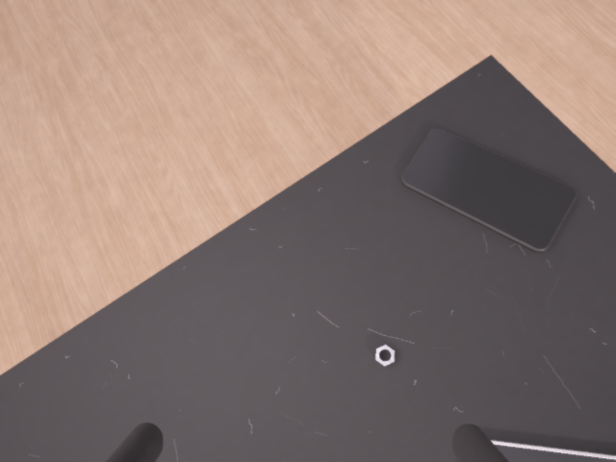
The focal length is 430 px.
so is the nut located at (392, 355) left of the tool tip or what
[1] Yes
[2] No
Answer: [2] No
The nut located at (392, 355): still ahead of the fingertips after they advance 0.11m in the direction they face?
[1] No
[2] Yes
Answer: [2] Yes
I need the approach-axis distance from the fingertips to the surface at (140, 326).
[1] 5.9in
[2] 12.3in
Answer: [2] 12.3in
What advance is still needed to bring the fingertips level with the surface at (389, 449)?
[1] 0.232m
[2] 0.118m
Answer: [1] 0.232m
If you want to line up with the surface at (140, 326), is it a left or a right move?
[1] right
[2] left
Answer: [2] left
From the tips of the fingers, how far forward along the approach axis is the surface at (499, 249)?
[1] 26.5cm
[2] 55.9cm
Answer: [1] 26.5cm
